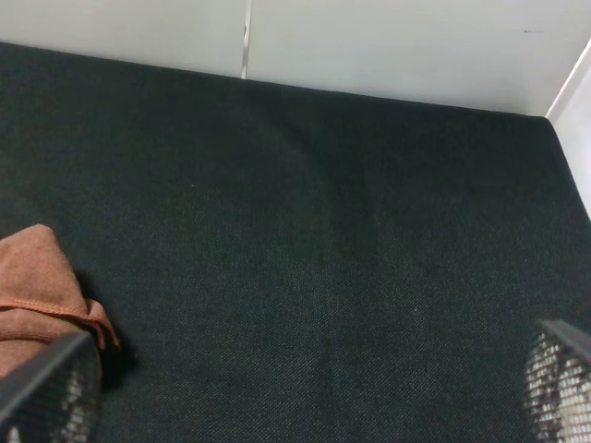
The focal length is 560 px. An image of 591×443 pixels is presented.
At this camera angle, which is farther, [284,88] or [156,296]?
[284,88]

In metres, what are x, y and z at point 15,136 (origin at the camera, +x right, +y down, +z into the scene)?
(-0.267, -0.082, 0.537)

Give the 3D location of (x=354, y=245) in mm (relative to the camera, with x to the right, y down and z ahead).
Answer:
(51, 21, 508)

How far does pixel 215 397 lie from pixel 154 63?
1.409ft

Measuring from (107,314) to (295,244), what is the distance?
0.166 m

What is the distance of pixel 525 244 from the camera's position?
1.781 ft

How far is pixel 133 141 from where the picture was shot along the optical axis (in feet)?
1.826

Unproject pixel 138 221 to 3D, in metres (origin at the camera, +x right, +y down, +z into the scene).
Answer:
(-0.137, -0.001, 0.488)

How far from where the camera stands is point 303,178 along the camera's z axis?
559 millimetres

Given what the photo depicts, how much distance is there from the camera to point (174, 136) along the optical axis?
57.3 cm

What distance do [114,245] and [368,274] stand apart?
216 mm

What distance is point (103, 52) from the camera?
65.9 centimetres

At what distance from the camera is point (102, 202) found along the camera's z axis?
0.497 metres

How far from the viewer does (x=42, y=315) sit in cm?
35.9

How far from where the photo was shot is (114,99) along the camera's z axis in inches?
23.52

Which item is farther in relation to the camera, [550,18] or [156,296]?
[550,18]

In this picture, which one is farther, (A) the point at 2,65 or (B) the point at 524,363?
(A) the point at 2,65

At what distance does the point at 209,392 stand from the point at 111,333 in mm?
79

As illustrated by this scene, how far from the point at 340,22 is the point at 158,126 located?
9.21 inches

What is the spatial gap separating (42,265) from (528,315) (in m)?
0.386

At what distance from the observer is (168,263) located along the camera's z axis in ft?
1.521
